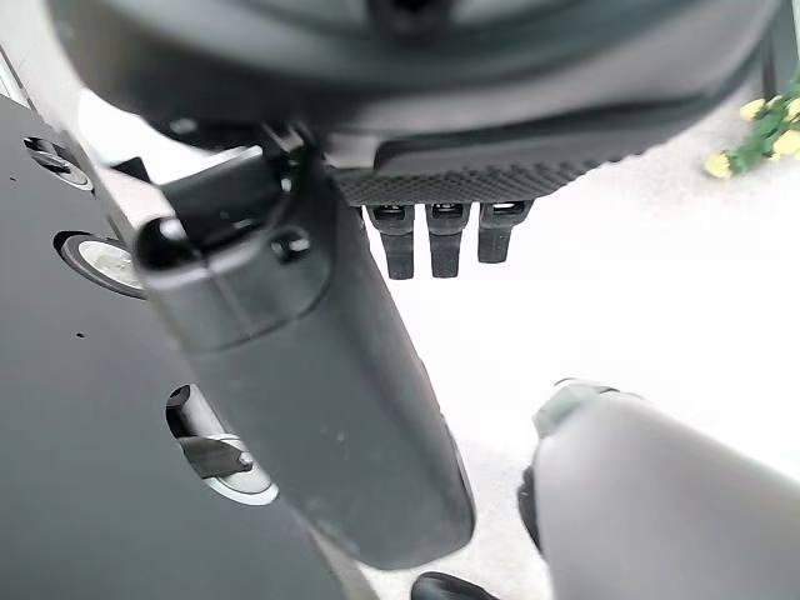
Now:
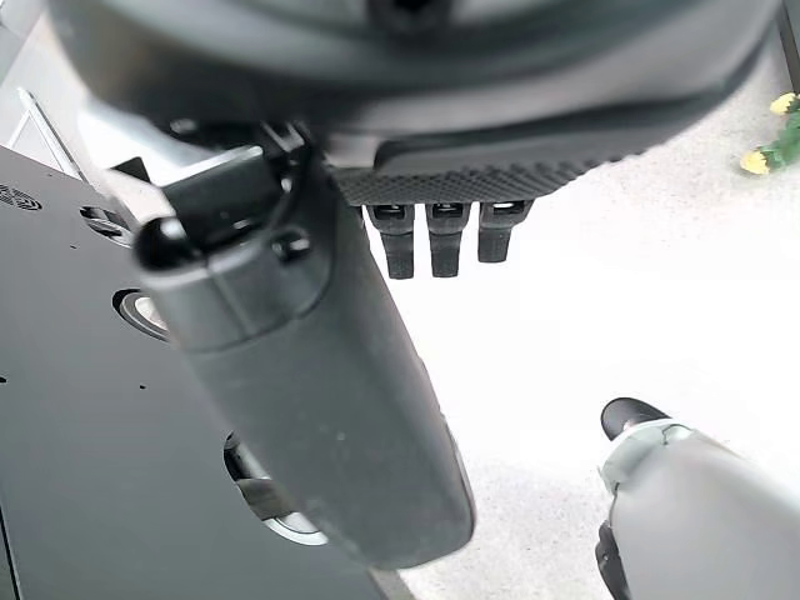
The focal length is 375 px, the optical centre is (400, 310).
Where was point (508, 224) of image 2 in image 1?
on the gripper
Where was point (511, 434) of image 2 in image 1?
[461, 409]
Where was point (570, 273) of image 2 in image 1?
[533, 257]
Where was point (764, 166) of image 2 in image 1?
[726, 170]
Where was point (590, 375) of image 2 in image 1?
[540, 358]
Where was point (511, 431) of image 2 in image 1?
[461, 407]
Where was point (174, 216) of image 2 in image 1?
on the gripper
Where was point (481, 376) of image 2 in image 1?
[438, 352]
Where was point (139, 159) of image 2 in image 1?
on the gripper
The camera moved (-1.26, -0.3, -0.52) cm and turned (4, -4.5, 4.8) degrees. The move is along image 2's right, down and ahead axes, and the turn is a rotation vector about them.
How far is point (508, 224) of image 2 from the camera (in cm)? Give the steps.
Same point in image 1: it moves with the camera, so can't triangulate
Estimated depth ≈ 14.5 cm
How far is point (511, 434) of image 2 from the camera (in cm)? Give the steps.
Same point in image 1: (461, 409)
Lens distortion: small
Without the rotation = (461, 409) rotated by (-4, 4.5, -4.8) degrees = (503, 433)
Shift in x = 503 - 511 = -8 px, too small to triangulate
Estimated depth ≈ 50.2 cm
